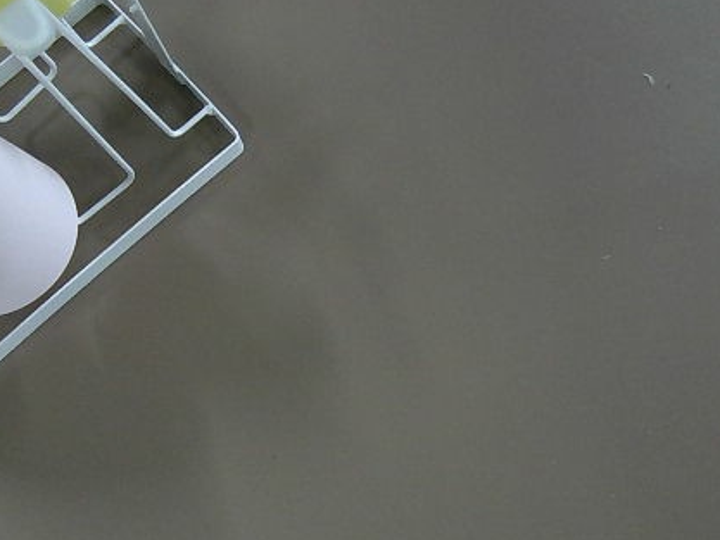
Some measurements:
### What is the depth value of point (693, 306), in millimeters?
approximately 411 mm

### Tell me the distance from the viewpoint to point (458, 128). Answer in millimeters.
approximately 445 mm

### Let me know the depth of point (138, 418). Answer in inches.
approximately 16.2 in

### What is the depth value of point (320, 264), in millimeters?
approximately 429 mm

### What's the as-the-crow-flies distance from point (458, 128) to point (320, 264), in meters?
approximately 0.107 m

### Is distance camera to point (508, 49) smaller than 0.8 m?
yes

